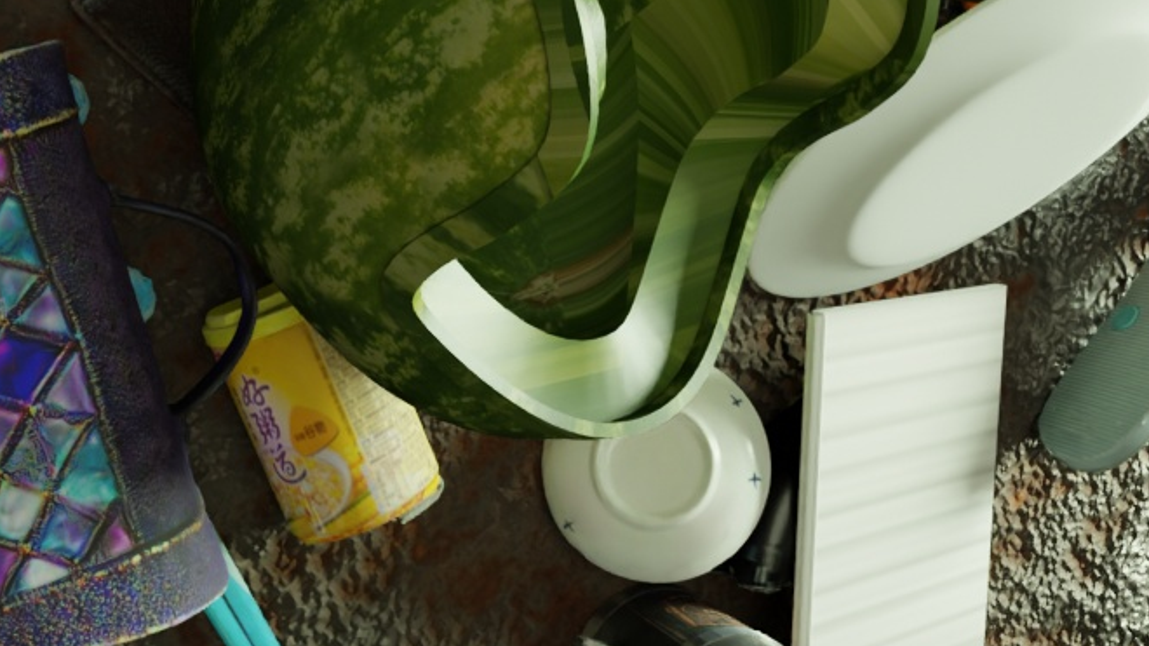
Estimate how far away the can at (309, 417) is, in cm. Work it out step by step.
Endpoints: (271, 290), (376, 528)
Physical span ≈ 10.7 cm
Apparent span = √((376 - 271)² + (528 - 290)²) = 260 px
Focal length ≈ 1600 px
Depth = focal length · physical span / apparent span = 1600 · 10.7 / 260 = 65.8 cm
